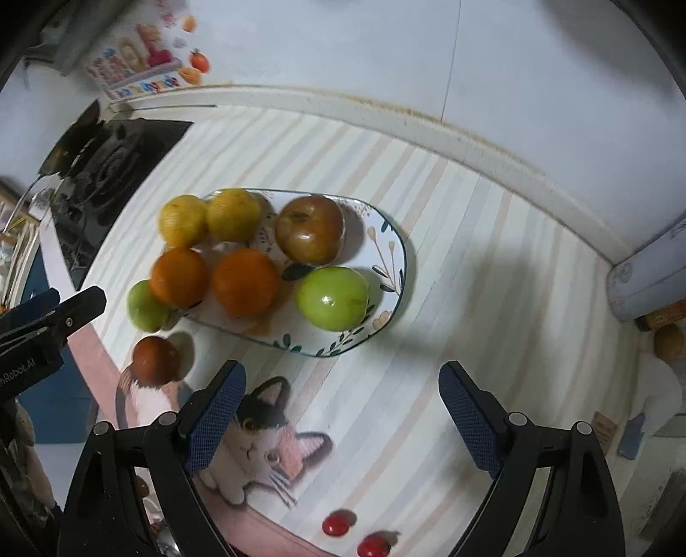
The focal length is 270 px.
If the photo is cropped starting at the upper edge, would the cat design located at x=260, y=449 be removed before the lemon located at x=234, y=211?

no

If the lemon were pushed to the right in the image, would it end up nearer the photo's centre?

yes

